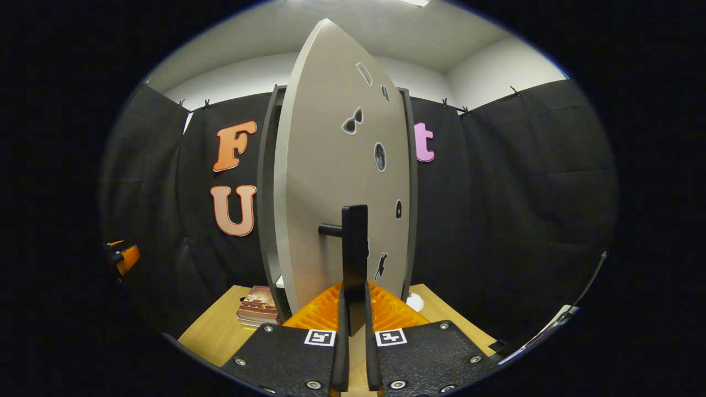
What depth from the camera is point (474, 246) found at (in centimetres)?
101.3

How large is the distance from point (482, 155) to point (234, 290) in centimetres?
198.8

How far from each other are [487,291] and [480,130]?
1.301 metres

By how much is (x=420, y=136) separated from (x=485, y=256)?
102.2 centimetres

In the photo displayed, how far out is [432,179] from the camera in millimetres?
1045

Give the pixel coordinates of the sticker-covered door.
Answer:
(331, 182)

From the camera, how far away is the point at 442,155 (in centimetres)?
105.8

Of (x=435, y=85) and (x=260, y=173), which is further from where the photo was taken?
(x=435, y=85)

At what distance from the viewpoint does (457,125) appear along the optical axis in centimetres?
108.8

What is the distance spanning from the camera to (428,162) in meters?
1.044

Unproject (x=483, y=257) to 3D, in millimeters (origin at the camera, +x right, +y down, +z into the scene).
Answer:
(883, 428, 916)

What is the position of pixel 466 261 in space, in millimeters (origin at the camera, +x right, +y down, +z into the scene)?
(848, 500, 1068)

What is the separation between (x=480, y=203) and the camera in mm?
1006

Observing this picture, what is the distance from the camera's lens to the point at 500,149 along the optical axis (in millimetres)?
803

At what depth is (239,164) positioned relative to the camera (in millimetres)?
864

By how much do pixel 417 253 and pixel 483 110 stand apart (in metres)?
1.295

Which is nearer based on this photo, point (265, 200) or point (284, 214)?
point (284, 214)

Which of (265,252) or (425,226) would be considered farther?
(425,226)
